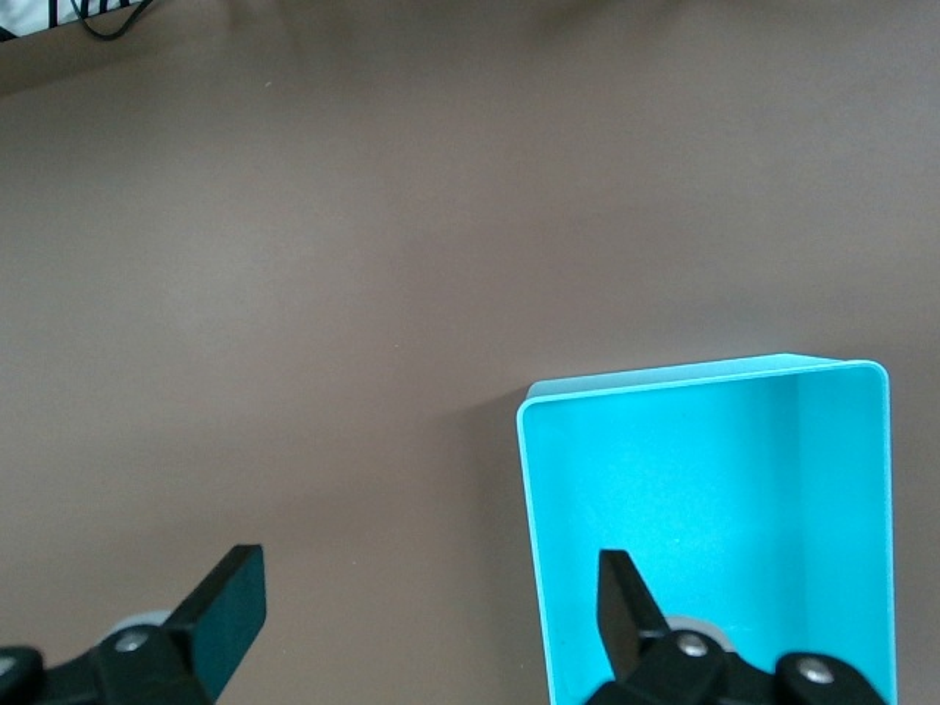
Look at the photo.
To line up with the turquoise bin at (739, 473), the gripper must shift right.
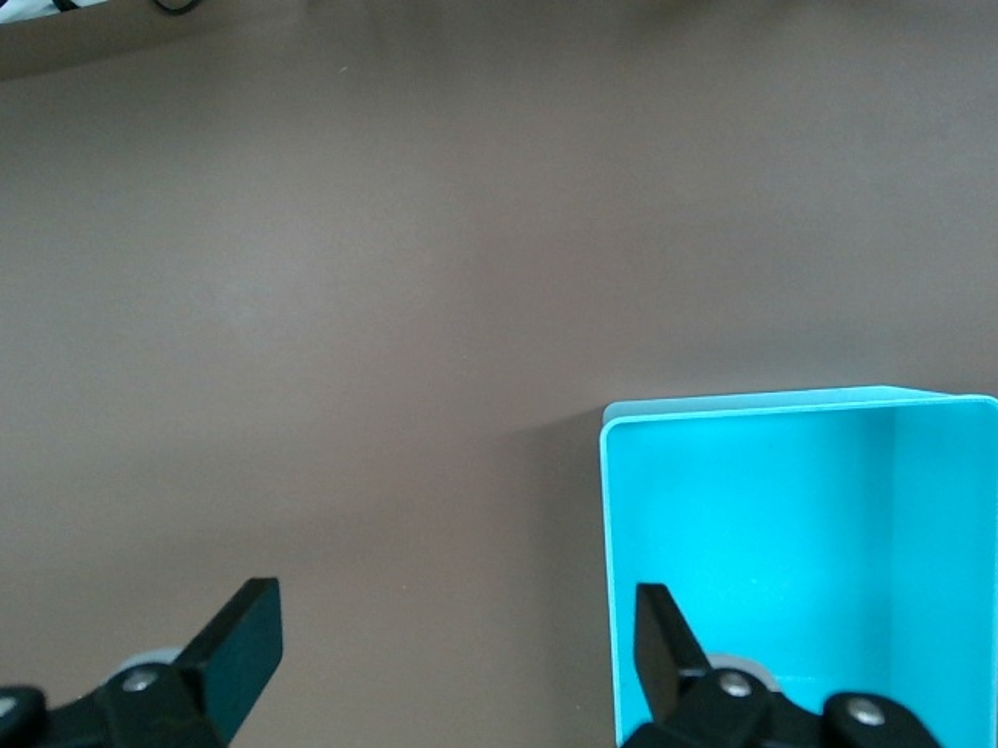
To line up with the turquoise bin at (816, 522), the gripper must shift right.
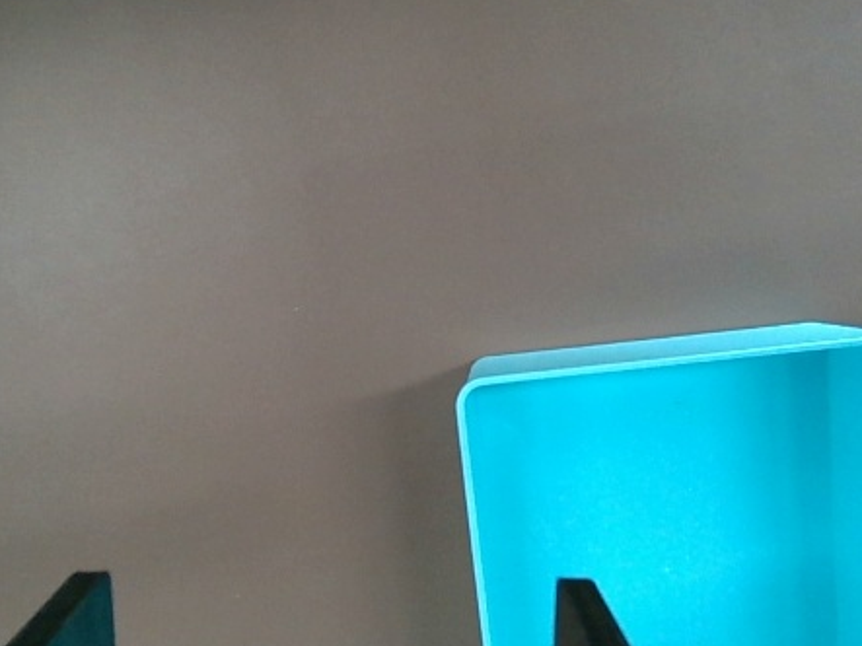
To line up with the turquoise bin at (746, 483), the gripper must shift right.
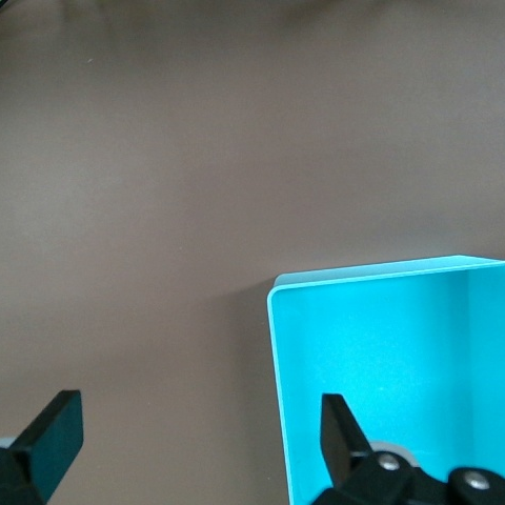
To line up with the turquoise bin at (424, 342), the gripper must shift right.
